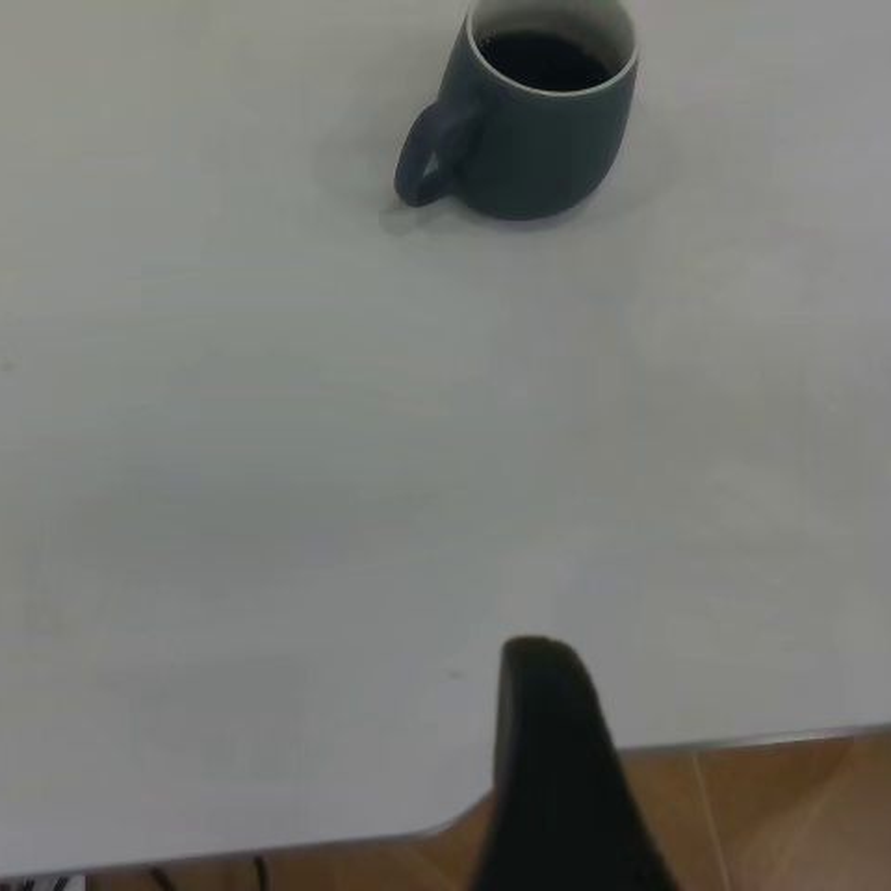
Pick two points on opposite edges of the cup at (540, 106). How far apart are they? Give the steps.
Physical size ~ 8.8 cm
Opposite edges: (440, 92), (625, 119)
Size in the image = sqrt((625 - 440)**2 + (119 - 92)**2) = 187 px
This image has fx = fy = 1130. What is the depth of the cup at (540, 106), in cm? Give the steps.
Depth = focal length * physical size / size in the image = 1130 * 8.8 / 187 = 53.2 cm
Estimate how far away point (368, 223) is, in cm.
59.2
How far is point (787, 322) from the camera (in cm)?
57.1
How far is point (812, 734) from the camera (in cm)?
48.4
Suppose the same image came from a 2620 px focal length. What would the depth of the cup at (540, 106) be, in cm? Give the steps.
Depth = focal length * physical size / size in the image = 2620 * 8.8 / 187 = 123.3 cm
